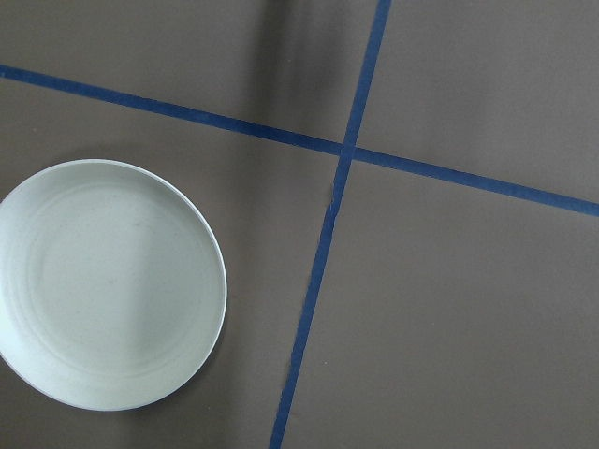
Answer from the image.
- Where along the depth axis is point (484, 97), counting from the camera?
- Around 34.3 centimetres
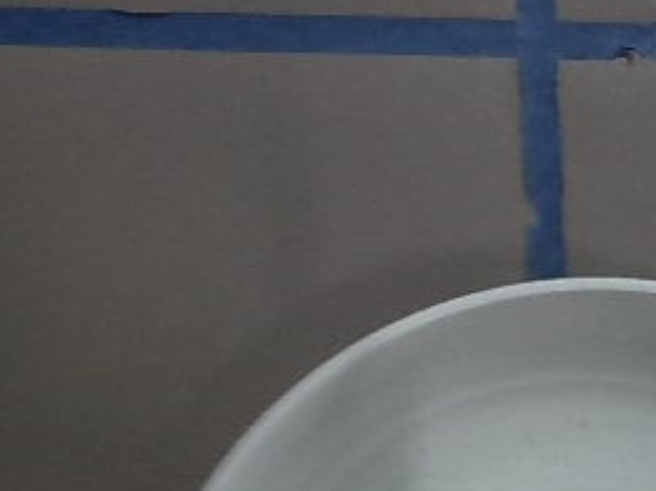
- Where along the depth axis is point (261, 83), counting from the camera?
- Around 28.4 centimetres
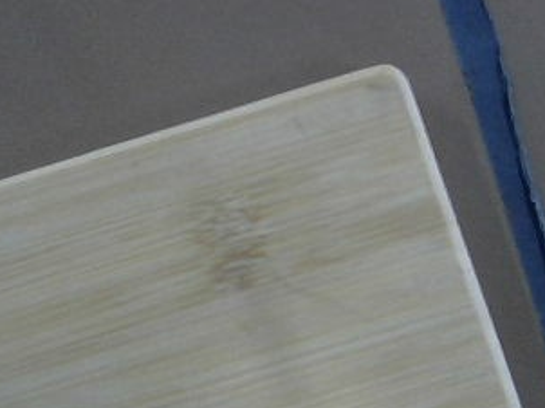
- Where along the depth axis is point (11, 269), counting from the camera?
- Around 16.3 centimetres
